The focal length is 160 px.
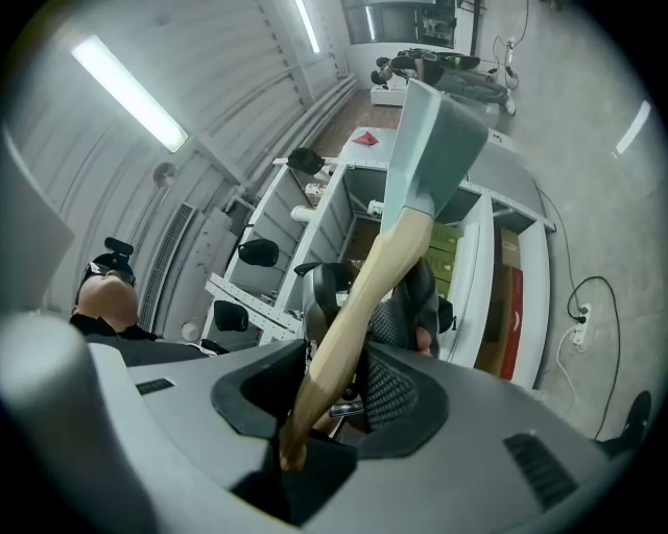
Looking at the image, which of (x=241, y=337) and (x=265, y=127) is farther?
(x=265, y=127)

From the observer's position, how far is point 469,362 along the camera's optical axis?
1.580ft

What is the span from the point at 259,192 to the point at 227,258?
850 millimetres

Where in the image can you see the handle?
[371,281]

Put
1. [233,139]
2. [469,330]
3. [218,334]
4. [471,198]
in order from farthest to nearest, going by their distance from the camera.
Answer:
[233,139] > [218,334] > [471,198] > [469,330]

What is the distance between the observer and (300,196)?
4.450 feet

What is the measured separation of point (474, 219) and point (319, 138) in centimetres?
274.2

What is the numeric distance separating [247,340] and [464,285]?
5.280ft

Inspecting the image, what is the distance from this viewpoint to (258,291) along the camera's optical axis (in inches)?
46.90

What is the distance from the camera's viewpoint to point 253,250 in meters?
0.812

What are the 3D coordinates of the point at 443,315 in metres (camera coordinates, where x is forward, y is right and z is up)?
(0.524, 0.420, -0.199)

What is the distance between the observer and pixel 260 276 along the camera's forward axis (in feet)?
3.865

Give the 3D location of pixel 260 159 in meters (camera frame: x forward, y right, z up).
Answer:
(1.938, -1.068, 1.531)

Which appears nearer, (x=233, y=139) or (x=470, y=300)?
(x=470, y=300)

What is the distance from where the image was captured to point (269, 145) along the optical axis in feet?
6.564

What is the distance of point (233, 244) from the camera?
1.636 metres

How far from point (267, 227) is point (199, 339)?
1078 mm

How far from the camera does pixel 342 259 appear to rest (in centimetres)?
146.0
